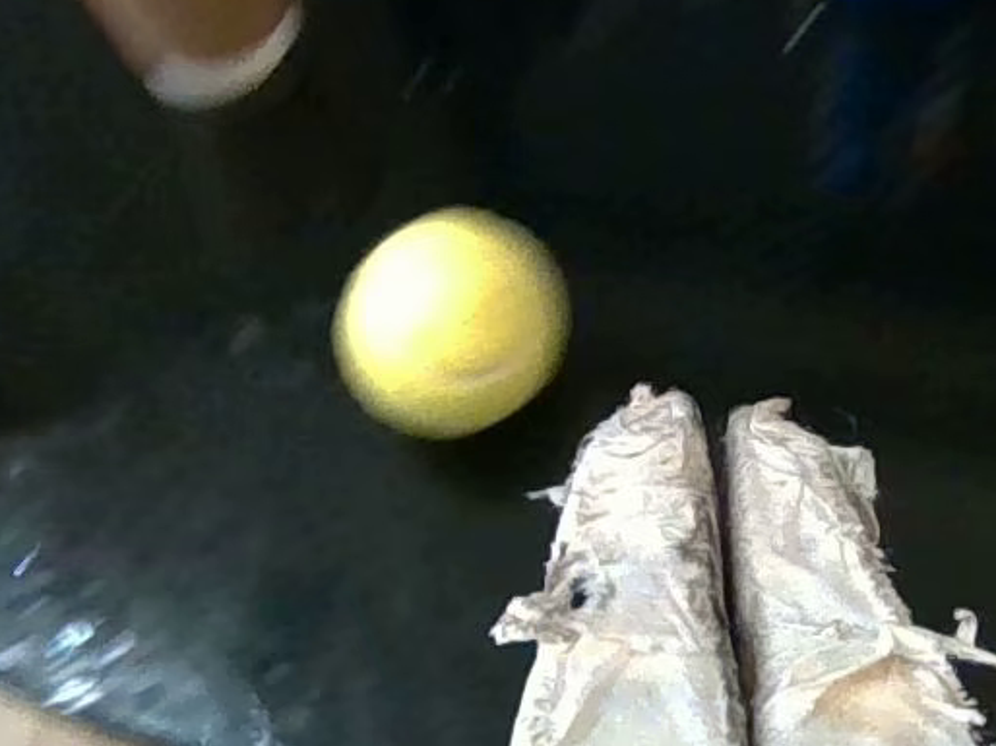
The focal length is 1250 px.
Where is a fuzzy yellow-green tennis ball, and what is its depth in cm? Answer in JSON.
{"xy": [456, 316], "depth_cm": 36.2}
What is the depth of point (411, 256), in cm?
36.4
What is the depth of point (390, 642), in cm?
38.2
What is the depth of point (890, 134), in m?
0.445
